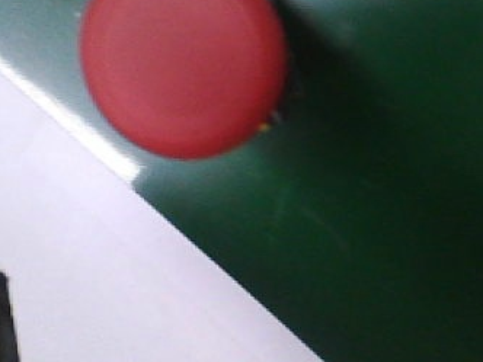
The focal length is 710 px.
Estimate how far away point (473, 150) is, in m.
0.197
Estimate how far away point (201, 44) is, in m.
0.135
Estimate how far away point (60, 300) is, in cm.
29.7
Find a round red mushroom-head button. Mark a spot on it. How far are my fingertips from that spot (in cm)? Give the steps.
Where the fingertips would meet: at (268, 320), depth ≈ 11.7 cm
Round red mushroom-head button: at (182, 38), depth ≈ 13.5 cm
Forward = object depth - fingertip depth = 13.5 - 11.7 = 1.8 cm
Right of the fingertips ≈ -1.6 cm
Down from the fingertips ≈ -4.8 cm
Distance = √(forward² + right² + down²) = √(1.8² + (-1.6)² + (-4.8)²) = 5.4 cm
